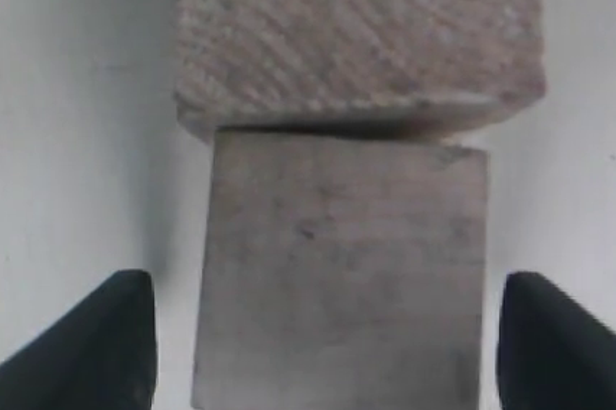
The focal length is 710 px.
Give the two-axis move, ignoring depth, that centers the gripper on the smallest cube. Round it.

right by 0cm / up by 2cm

Distance of the smallest cube from the lens? Round it.

approximately 9cm

